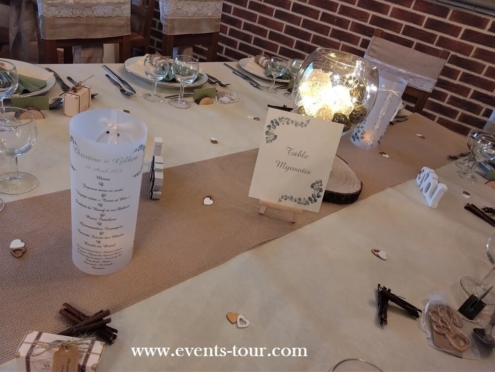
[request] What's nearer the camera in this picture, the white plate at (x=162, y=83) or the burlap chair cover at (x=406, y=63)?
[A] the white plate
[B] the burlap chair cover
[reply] A
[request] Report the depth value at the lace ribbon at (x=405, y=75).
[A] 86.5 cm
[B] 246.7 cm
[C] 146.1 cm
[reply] B
